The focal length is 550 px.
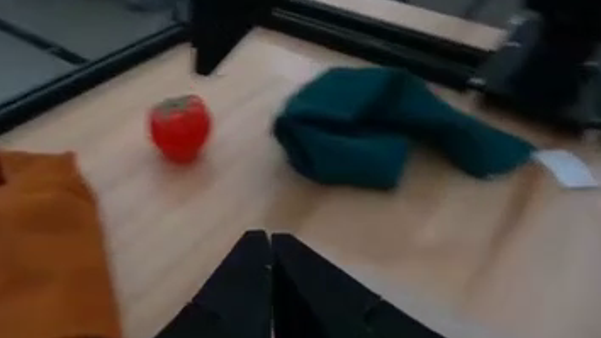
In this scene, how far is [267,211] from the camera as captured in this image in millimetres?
422

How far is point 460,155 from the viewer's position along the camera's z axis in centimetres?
48.3

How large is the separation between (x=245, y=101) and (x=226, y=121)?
1.73 inches

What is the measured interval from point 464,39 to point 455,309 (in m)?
0.411

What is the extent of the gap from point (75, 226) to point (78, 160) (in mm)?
119

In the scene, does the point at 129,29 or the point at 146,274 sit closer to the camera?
the point at 146,274

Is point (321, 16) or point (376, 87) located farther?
point (321, 16)

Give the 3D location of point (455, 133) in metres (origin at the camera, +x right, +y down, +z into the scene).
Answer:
(0.125, -0.029, 0.473)

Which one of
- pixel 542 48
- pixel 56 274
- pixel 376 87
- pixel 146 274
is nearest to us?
pixel 56 274

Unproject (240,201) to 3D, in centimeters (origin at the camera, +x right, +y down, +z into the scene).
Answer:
(-4.8, 2.5, 42.7)

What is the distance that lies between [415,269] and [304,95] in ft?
0.552

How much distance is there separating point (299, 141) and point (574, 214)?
0.720ft

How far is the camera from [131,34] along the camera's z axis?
267.5 cm

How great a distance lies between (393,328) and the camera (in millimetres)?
69

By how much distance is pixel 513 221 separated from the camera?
444 mm

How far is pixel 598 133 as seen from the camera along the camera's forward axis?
534 mm

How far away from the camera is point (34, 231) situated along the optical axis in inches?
12.61

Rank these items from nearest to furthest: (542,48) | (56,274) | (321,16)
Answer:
(56,274)
(542,48)
(321,16)

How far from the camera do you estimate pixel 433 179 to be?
1.558 ft

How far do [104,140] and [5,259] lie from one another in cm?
18.7

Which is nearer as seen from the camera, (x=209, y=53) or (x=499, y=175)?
(x=209, y=53)

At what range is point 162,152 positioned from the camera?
44.5cm

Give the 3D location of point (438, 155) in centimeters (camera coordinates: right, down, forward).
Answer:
(11.8, -1.2, 50.3)
